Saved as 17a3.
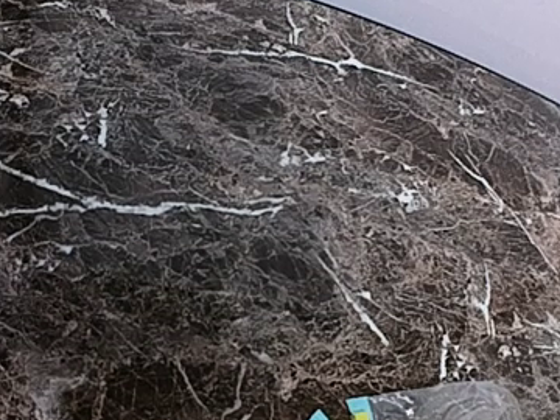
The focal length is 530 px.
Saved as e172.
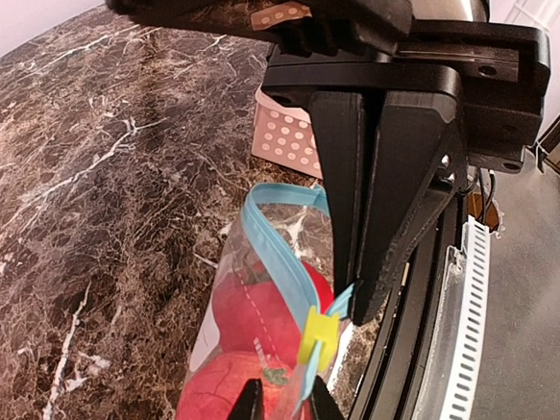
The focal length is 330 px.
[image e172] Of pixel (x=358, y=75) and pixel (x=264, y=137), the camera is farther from pixel (x=264, y=137).
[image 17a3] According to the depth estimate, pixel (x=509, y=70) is 66.0 centimetres from the camera.
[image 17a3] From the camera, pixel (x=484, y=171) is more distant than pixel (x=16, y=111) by 16.0 centimetres.
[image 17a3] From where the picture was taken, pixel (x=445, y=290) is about 43.3 centimetres away.
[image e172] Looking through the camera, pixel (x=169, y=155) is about 34.2 centimetres away.
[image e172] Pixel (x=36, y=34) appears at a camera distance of 46.7 centimetres.
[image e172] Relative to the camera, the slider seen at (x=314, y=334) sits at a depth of 8.5 centimetres.
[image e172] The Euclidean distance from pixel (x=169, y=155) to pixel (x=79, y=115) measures 14.3 centimetres.
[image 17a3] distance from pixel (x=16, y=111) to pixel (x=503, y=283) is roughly 44.3 centimetres
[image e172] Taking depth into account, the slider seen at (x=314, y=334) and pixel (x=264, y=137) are 27.5 centimetres apart.
